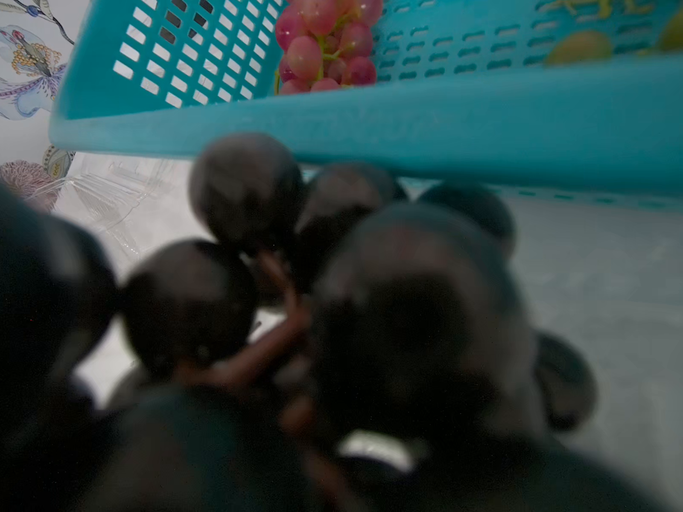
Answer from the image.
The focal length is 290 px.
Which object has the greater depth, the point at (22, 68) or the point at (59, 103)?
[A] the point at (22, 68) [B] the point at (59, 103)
A
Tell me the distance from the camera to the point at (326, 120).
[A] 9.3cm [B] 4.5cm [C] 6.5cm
C
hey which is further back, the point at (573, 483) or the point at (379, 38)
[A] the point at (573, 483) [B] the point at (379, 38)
B
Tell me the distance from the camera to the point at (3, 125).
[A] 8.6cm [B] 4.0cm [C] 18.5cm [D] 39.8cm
D
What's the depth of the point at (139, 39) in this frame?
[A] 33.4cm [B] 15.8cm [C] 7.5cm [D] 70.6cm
B
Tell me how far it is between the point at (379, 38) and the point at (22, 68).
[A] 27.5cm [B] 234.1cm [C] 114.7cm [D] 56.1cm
D
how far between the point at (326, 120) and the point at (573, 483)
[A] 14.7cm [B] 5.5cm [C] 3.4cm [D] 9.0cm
D
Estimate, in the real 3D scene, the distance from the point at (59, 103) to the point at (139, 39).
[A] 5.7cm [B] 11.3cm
A
